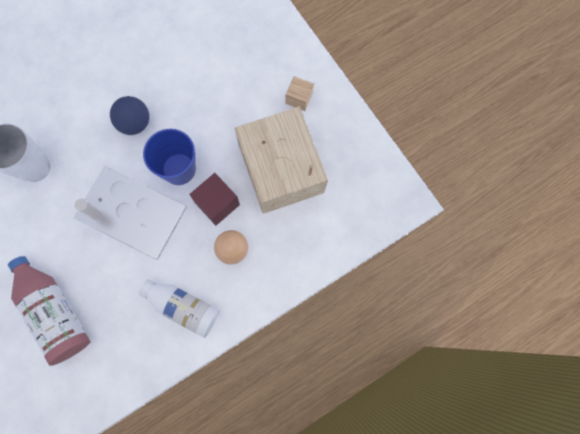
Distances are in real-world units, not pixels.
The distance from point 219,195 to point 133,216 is 160 millimeters.
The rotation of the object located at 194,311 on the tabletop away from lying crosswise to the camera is 27°.
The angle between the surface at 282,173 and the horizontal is 0°.
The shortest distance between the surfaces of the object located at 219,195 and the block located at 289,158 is 31 millimeters.
